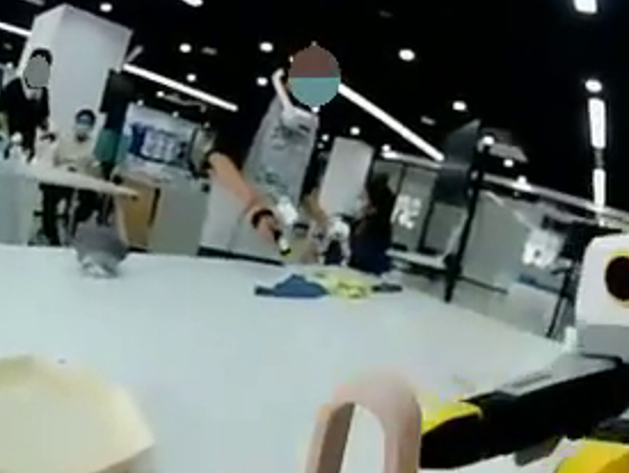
For this image, determine the depth of the beige hexagonal container at pixel (44, 428). Give it in m.
0.372 m
How much distance separates the camera from point (559, 371)? Give it in m.
0.217 m
Depth reading at point (472, 407)? Give it in m.
0.195 m
How much distance separates the camera from point (563, 307)? Give it in m.
4.223 m
From this vantage point, how far off is point (296, 421)? Give it in m.
0.560 m
Give the 3D distance separating the beige hexagonal container at pixel (44, 428) and point (158, 245). Give it in m.
4.560 m
Please determine how far apart point (296, 421) and point (273, 325) are. Give it in m.
0.395 m
